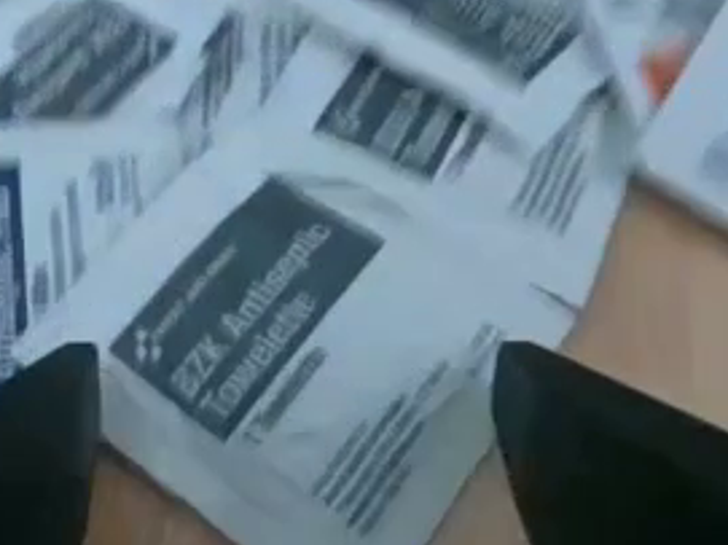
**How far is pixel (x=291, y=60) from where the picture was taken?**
About 144 mm.

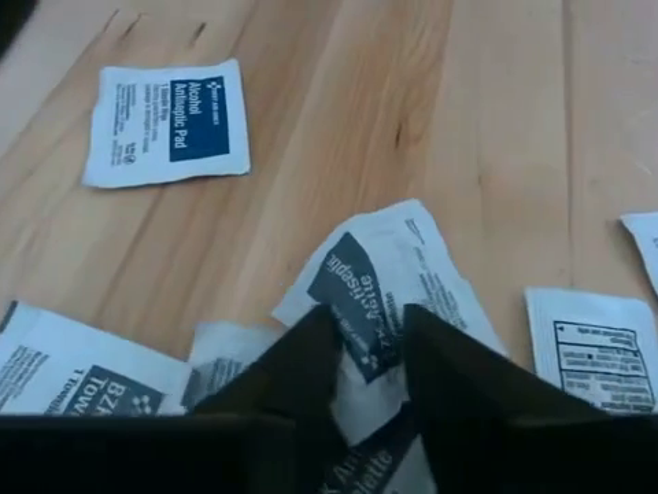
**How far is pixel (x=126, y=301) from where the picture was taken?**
About 118 mm.

